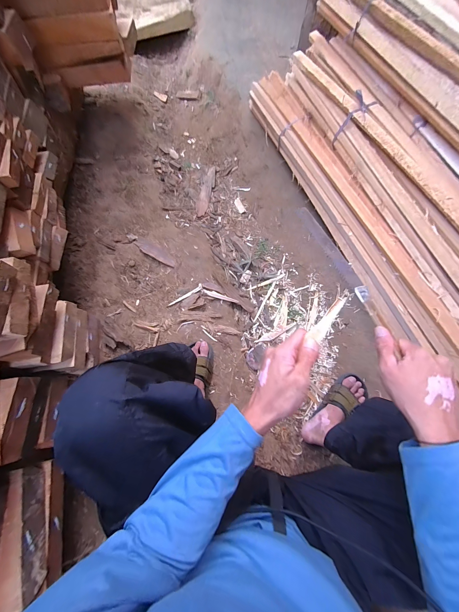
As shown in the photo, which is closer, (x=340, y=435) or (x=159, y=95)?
(x=340, y=435)

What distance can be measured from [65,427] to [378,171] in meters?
0.908

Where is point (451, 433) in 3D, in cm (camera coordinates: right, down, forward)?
(26.1, 15.0, 28.4)

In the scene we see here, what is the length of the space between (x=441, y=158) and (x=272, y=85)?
69.9 cm

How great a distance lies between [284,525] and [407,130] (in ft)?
3.291

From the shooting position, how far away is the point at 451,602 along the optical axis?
24.5 centimetres

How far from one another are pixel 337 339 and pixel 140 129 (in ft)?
4.211

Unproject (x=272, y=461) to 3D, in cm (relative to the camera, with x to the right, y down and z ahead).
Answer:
(12.8, 46.8, 72.5)

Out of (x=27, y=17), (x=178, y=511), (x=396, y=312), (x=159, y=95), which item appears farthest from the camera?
(x=159, y=95)

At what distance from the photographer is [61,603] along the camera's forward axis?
0.634ft

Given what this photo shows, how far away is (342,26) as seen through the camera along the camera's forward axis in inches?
30.04

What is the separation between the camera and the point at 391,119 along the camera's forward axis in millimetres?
702

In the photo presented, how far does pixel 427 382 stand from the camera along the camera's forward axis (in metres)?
0.307

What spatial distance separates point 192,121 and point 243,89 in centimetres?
28.4

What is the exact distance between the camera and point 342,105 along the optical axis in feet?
2.534

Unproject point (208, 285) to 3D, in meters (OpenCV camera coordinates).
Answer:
(-0.072, -0.074, 0.850)

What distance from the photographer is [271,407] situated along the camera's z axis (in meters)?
0.304

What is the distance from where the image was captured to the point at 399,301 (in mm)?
661

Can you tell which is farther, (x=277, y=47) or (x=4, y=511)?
(x=277, y=47)

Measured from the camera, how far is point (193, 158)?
1168 millimetres

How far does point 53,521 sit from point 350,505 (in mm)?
527

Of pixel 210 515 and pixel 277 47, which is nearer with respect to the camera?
pixel 210 515

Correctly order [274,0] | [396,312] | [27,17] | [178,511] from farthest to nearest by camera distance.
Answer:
[274,0]
[27,17]
[396,312]
[178,511]
